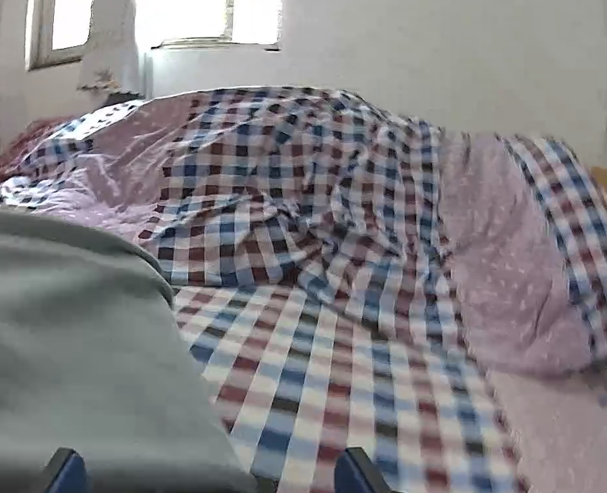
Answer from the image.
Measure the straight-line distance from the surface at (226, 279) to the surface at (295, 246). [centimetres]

14.0cm.

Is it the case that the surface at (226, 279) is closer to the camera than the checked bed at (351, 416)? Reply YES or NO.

NO.

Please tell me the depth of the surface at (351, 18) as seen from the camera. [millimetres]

1143mm.

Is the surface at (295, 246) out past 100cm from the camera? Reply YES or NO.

NO.

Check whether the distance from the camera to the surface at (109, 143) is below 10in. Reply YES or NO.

NO.

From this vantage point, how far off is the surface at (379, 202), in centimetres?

80.0cm.

